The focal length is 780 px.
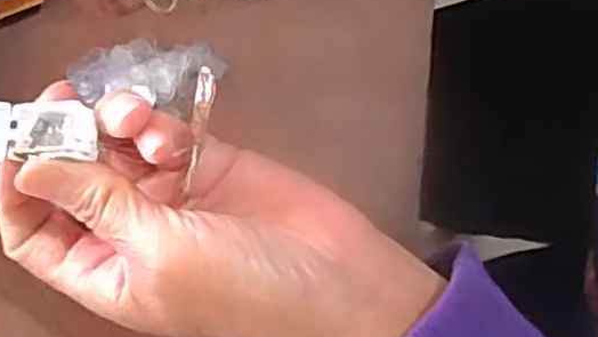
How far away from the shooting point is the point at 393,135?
298 mm

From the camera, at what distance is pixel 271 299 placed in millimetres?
228

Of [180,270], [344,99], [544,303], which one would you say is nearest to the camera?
[180,270]

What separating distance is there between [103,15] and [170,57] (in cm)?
3.7

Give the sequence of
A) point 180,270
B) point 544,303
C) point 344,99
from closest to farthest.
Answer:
point 180,270, point 344,99, point 544,303

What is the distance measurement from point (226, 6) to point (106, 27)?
50 mm

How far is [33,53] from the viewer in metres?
0.312

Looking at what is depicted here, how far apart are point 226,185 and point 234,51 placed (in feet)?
0.220

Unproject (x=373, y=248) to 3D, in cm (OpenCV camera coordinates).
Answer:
(2.4, 2.6, 25.3)

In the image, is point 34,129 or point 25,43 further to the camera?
point 25,43

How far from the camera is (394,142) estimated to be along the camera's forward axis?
0.298 meters

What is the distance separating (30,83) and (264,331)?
148 millimetres

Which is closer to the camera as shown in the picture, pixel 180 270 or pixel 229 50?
pixel 180 270

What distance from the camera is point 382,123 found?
0.299 metres

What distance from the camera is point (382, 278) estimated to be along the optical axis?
0.806 feet

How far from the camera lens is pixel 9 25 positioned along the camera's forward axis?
31.6cm

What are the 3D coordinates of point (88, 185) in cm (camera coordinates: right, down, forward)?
(-6.5, 0.5, 23.7)

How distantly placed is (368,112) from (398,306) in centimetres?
8.5

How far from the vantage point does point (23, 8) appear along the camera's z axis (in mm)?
310

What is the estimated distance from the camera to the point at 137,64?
30.4 centimetres

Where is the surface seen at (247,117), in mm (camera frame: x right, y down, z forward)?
(-20, -20, 302)

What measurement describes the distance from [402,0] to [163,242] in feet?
0.478

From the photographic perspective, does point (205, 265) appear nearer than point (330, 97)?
Yes
